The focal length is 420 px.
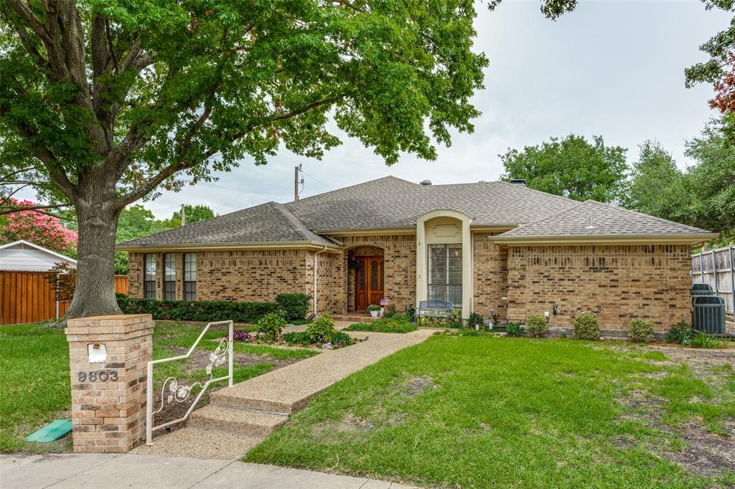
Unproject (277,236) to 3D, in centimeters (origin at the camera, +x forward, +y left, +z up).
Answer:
(1445, 309, 28)

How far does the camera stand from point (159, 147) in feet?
37.2

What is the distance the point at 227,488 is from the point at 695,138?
28.5 m

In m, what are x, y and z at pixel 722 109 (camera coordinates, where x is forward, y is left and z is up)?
(8.10, -6.83, 2.60)

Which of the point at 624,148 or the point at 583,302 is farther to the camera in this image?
the point at 624,148

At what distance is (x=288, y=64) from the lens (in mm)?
10445

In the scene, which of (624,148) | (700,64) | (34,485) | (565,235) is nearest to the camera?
(34,485)

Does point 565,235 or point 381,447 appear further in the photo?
point 565,235

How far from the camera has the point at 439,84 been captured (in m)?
12.1

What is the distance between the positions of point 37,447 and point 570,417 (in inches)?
223

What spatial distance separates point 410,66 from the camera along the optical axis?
1062cm

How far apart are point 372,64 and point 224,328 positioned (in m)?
8.69

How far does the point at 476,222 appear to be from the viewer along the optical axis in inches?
533

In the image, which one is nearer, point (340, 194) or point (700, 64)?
point (700, 64)

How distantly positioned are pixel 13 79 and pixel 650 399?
15032 mm

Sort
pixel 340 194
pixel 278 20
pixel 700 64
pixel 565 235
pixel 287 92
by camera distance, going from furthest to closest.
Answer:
pixel 340 194 → pixel 287 92 → pixel 565 235 → pixel 278 20 → pixel 700 64

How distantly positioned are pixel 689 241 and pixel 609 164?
24.2 m

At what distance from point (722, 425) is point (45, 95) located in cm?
1471

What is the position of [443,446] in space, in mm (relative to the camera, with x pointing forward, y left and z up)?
(4027, -724, -1932)

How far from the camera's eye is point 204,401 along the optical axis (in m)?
5.64

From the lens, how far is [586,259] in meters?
11.5

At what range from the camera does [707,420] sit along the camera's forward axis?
4.73 meters

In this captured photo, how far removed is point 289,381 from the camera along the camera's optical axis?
6188 mm
